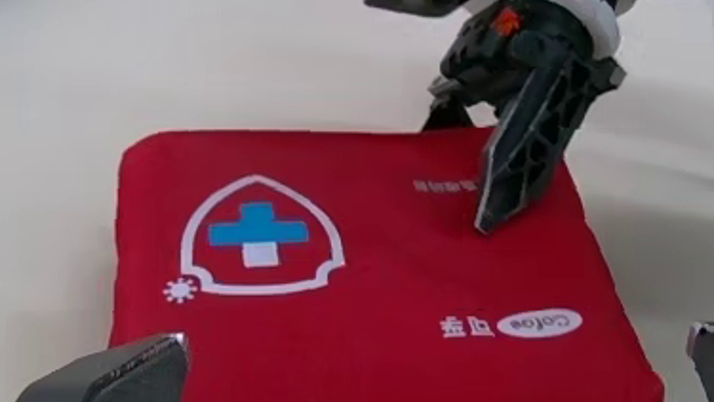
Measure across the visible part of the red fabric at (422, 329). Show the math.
Real size ≈ 16.5 cm
Edges: (113, 332), (631, 328)
Apparent size = √((631 − 113)² + (332 − 328)²) = 518 px
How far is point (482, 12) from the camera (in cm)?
30.3
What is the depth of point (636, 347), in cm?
23.9
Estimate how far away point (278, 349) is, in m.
0.23
